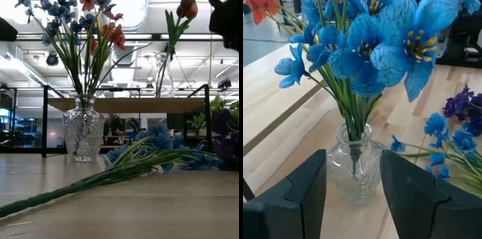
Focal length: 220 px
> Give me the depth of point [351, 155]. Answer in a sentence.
The distance between the camera and point [351, 155] comes out to 26.1cm.
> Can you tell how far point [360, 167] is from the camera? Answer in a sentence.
Seen from the camera, point [360, 167] lies at a depth of 26.3cm.
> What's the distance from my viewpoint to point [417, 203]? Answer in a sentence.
Seen from the camera, point [417, 203] lies at a depth of 7.1cm.
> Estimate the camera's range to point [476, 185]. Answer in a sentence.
From the viewpoint of this photo, point [476, 185] is 34.5cm away.
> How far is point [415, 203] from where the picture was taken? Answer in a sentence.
The z-distance from the camera to point [415, 203] is 7.2cm.
